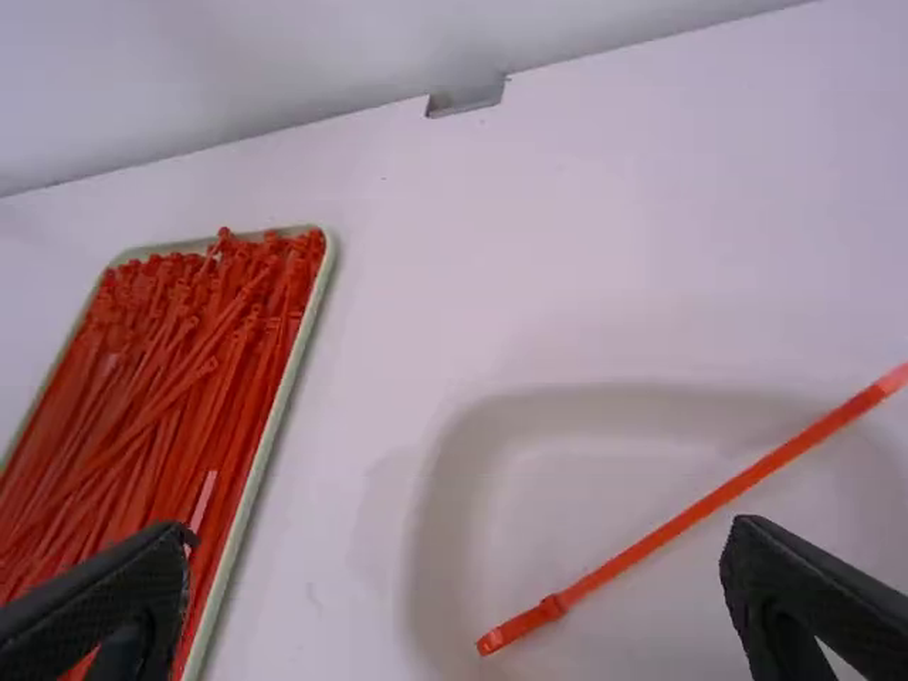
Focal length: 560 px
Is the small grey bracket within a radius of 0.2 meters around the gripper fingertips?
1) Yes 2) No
2
